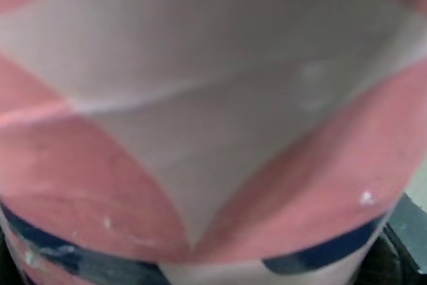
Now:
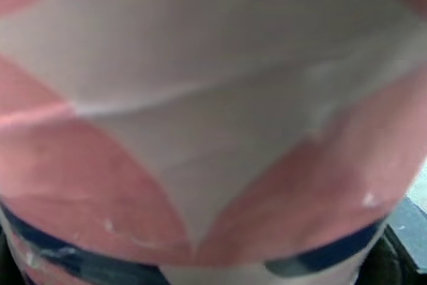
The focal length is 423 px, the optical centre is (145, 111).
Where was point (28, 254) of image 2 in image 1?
on the gripper
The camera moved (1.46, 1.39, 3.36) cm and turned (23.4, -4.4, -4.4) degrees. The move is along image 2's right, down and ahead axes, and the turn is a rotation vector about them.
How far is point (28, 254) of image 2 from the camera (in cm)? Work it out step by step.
Match in image 1: it moves with the camera, so can't triangulate
Estimated depth ≈ 6.1 cm
